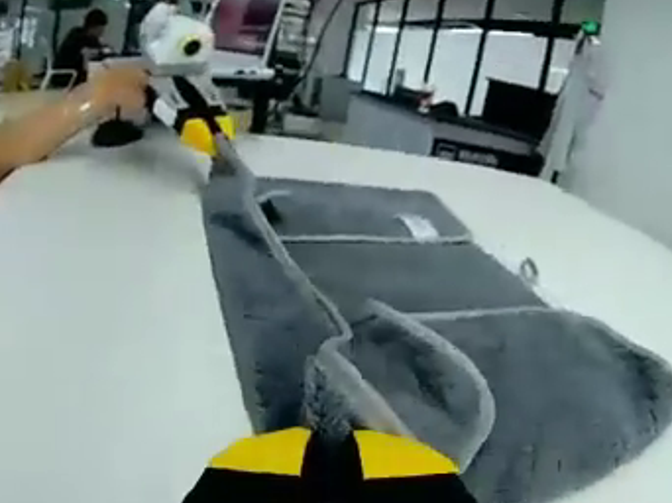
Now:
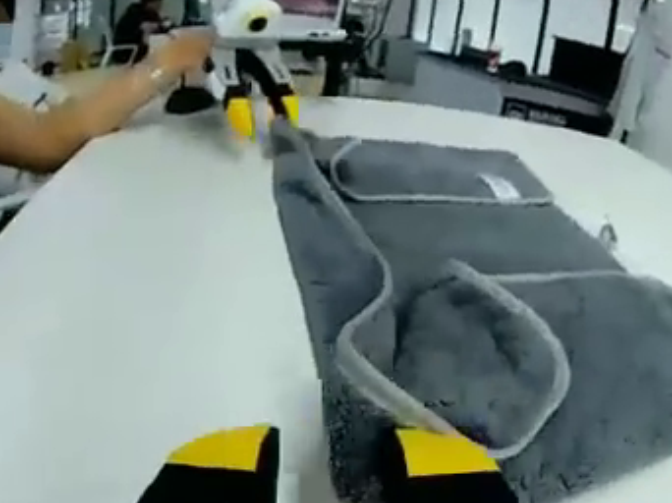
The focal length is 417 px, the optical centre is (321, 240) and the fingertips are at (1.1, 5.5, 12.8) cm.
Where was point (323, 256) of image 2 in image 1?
[255, 290]
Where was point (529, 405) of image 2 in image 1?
[457, 437]
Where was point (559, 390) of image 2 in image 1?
[485, 421]
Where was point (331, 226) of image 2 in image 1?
[264, 261]
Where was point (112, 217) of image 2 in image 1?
[38, 245]
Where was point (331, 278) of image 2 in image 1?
[263, 312]
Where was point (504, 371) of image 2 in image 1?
[429, 406]
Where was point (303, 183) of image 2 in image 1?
[238, 217]
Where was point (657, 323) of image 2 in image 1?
[581, 354]
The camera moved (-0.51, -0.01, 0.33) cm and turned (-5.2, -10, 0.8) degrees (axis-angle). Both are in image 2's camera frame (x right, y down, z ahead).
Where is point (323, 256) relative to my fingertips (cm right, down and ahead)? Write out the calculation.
Same point in image 1: (255, 290)
Lens distortion: small
Without the rotation = (255, 290) rotated by (5.2, 10, -0.8) degrees = (329, 252)
Shift in x = 329 - 323 = 6 px, too small to triangulate
Depth ≈ 26.4 cm
Right of the camera = (x - centre x) × depth / focal length = (323 - 321) × 26.4 / 417 = 0.1 cm
Down from the camera = (y - centre y) × depth / focal length = (256 - 240) × 26.4 / 417 = 1.0 cm
From the fingertips = (right, down, depth) - fingertips = (0.1, 1.0, 26.4) - (1.1, 5.5, 12.8) = (-1.0, -4.5, 13.6) cm
Between the fingers? no
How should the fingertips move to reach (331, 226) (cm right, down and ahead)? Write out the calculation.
Same point in image 1: (264, 261)
Lens distortion: small
Without the rotation = (264, 261) rotated by (5.2, 10, -0.8) degrees = (337, 223)
Shift in x = 337 - 331 = 6 px, too small to triangulate
Depth ≈ 29.5 cm
Right of the camera = (x - centre x) × depth / focal length = (331 - 321) × 29.5 / 417 = 0.7 cm
Down from the camera = (y - centre y) × depth / focal length = (226 - 240) × 29.5 / 417 = -1.0 cm
From the fingertips = (right, down, depth) - fingertips = (0.7, -1.0, 29.5) - (1.1, 5.5, 12.8) = (-0.4, -6.5, 16.7) cm
Between the fingers? no
